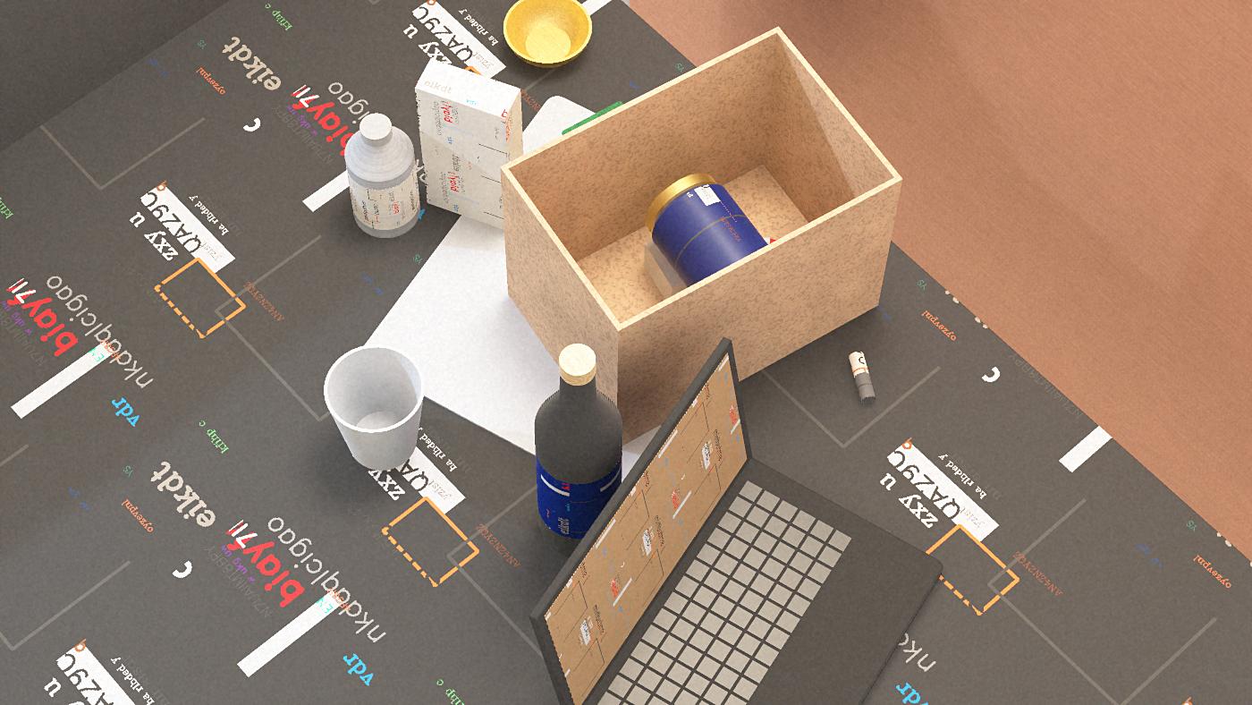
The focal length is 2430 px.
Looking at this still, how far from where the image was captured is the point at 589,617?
208.3cm

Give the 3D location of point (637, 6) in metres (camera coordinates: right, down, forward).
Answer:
(0.015, -0.454, 3.200)

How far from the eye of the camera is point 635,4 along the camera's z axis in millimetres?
3201

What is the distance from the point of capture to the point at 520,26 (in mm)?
2521

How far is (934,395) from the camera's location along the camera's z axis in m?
2.324

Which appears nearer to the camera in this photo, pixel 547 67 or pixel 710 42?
pixel 547 67

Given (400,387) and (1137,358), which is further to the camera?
(1137,358)

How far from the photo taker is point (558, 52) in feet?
8.254

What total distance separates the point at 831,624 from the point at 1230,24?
668 mm

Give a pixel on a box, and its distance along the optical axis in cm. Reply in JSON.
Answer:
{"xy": [467, 139], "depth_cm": 229.3}

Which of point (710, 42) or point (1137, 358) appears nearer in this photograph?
point (1137, 358)

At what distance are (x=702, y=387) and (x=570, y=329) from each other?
0.180 metres

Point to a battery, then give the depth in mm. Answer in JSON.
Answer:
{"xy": [862, 377], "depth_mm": 2316}

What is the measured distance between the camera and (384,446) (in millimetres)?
2221

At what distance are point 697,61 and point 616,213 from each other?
33.31 inches

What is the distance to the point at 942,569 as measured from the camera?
222.2 cm

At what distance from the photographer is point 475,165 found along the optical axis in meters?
2.327

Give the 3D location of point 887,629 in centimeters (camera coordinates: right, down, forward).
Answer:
(23.5, 24.9, 219.0)

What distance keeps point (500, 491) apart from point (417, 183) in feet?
1.070
